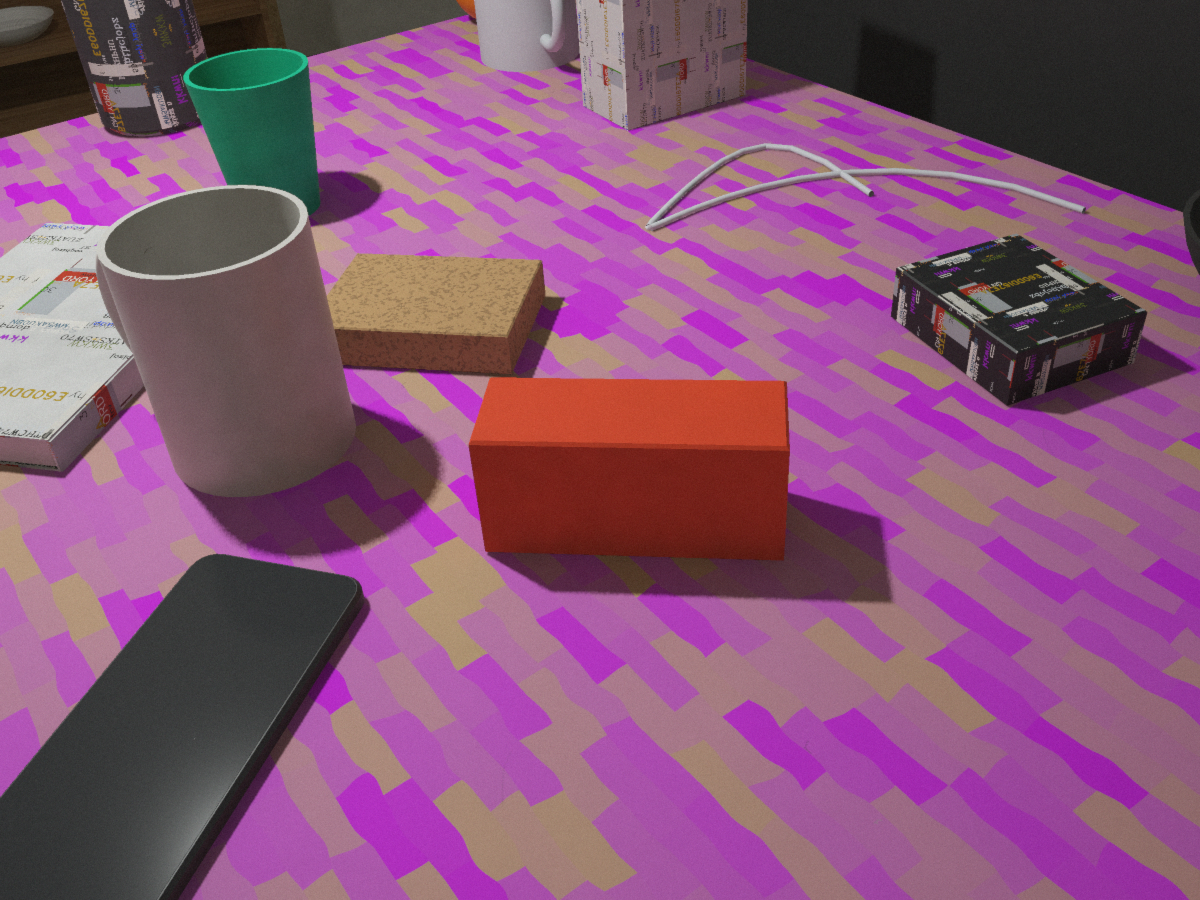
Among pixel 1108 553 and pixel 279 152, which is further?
pixel 279 152

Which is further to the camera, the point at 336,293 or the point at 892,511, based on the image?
the point at 336,293

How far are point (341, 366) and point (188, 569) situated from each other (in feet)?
0.371

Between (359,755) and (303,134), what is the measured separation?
426 millimetres

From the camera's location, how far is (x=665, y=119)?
80.1 centimetres

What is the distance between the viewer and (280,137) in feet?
2.185

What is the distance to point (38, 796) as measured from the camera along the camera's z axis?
1.191 feet

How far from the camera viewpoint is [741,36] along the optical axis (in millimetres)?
800

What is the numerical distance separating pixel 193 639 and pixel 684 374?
252 mm

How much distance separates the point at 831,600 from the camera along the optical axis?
42.3cm

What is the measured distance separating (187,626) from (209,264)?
0.173 metres

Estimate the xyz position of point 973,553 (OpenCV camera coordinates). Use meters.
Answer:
(0.143, 0.040, 0.439)

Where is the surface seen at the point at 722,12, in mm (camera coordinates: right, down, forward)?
(83, -298, 781)

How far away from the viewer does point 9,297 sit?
0.610 metres

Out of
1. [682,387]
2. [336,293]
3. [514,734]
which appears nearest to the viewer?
[514,734]

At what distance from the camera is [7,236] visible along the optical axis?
71.1cm

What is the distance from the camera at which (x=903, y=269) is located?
557 millimetres
